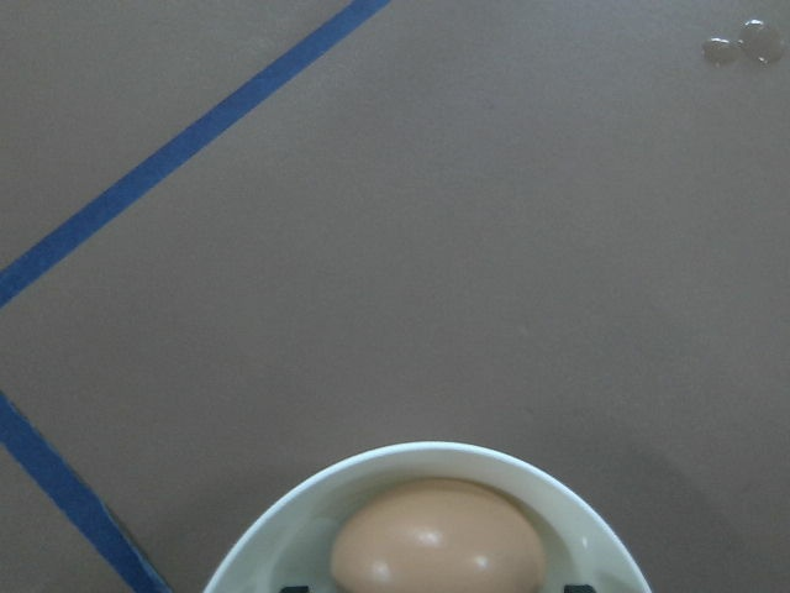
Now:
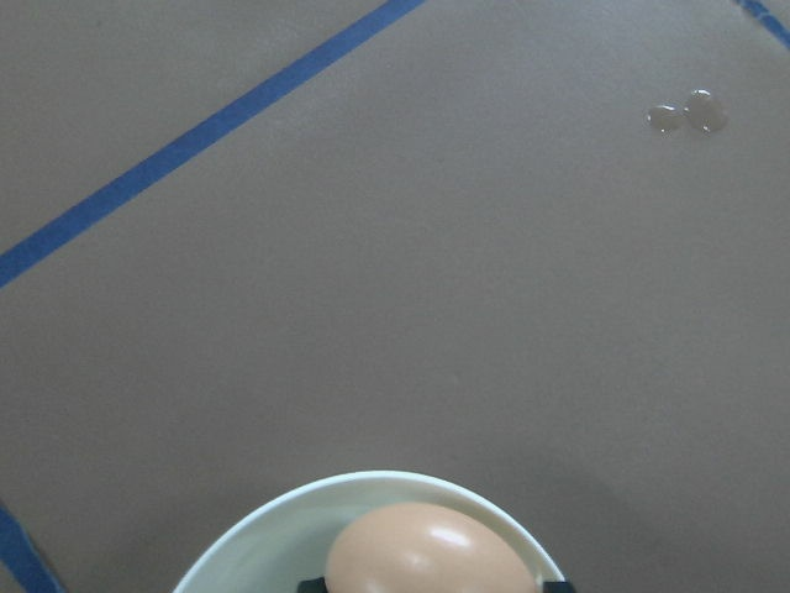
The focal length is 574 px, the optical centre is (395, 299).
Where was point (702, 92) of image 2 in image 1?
[756, 22]
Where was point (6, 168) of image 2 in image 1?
[54, 144]
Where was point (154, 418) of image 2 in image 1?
[222, 384]
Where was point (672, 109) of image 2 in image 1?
[725, 41]
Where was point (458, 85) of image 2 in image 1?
[501, 31]
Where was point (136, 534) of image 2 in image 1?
[213, 501]
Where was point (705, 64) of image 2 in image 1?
out of view
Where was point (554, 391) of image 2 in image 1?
[626, 337]
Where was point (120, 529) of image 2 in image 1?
[197, 497]
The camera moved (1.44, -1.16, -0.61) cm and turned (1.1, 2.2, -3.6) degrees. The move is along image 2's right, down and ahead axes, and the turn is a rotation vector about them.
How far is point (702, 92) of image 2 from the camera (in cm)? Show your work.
Match in image 1: (756, 22)
Lens distortion: small
With the camera's turn undone = (756, 22) rotated by (-1.1, -2.2, 3.6) degrees = (739, 63)
Disparity in x = 739 − 702 = 37 px
Pixels from centre = 739 − 395 = 344 px
Depth = (focal length × move right − pixels from centre × move ahead) / disparity = (574 × 1.44 − 344 × (-0.61)) / 37 = (826.56 − (-209.84)) / 37 = 1036.4 / 37 = 28.0 cm
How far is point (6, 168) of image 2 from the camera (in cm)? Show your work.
Match in image 1: (54, 144)
Lens distortion: small
With the camera's turn undone = (54, 144) rotated by (-1.1, -2.2, 3.6) degrees = (36, 130)
Disparity in y = 130 − 168 = -38 px
Pixels from centre = 130 − 299 = -169 px
Depth = (focal length × move down − pixels from centre × move ahead) / disparity = (574 × (-1.16) − (-169) × (-0.61)) / (-38) = (-665.84 − 103.09) / (-38) = -768.93 / (-38) = 20.2 cm
